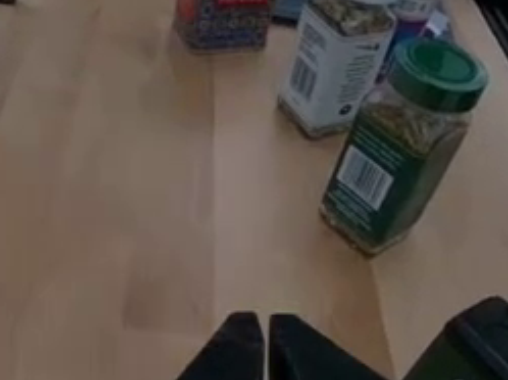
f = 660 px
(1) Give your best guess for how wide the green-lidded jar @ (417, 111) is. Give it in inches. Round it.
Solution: 2 in.
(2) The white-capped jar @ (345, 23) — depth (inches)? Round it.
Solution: 15 in.
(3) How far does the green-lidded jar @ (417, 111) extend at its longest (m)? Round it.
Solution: 0.11 m.
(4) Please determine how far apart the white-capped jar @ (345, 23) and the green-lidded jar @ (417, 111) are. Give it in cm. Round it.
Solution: 10 cm.
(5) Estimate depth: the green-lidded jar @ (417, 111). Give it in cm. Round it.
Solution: 30 cm.
